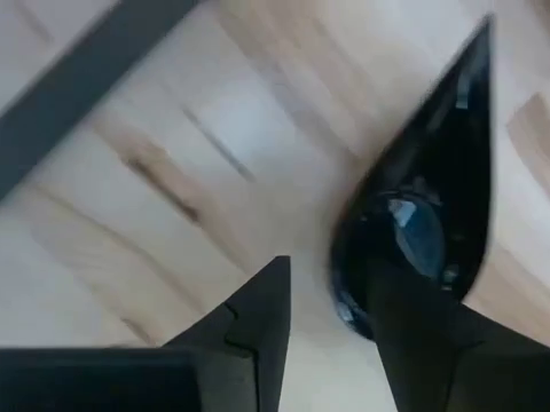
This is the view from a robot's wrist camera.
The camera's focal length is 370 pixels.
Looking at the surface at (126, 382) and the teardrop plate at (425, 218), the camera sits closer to the surface at (126, 382).
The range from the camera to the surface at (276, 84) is 118 mm.
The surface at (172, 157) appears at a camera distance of 115 mm.
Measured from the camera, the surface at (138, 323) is 116 mm away.
